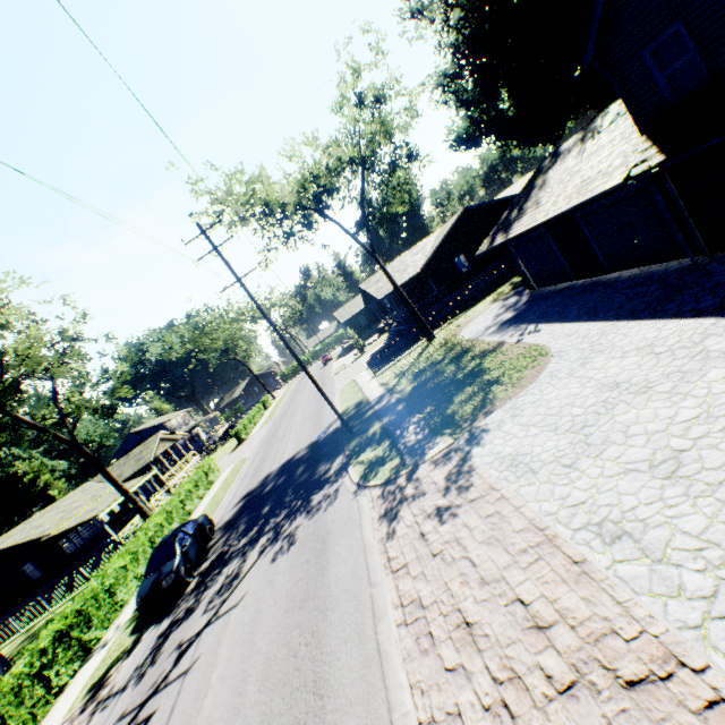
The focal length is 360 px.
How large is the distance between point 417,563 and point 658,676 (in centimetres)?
416

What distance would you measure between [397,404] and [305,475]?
547cm

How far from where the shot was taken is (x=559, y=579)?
17.5ft

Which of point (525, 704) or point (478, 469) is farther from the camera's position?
point (478, 469)

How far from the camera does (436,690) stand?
501 centimetres

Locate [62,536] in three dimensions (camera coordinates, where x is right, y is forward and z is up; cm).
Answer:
(-2533, 3064, -1470)

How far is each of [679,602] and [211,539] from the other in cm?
1767

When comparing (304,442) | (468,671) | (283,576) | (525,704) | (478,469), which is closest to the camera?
(525,704)

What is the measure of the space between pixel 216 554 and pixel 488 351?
14.6 metres

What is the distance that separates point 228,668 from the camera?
8.24 metres

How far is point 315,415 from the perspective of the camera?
1139 inches

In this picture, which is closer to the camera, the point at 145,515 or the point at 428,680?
the point at 428,680

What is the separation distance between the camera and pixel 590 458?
703cm

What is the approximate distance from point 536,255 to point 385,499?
49.6 ft

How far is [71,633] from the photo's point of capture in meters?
13.9

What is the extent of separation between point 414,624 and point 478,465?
4.06m

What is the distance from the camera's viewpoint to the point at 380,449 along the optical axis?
45.5 feet

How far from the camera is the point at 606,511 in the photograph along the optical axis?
584 centimetres

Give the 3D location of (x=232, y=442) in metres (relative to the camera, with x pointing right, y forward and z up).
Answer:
(-17.59, 49.16, -10.83)

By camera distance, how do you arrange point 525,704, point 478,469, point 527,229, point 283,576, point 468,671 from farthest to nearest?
point 527,229 → point 283,576 → point 478,469 → point 468,671 → point 525,704

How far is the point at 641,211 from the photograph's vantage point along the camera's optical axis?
12.4m

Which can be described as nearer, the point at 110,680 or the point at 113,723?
the point at 113,723

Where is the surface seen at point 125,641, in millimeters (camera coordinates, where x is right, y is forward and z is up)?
(-8465, 12930, -9960)
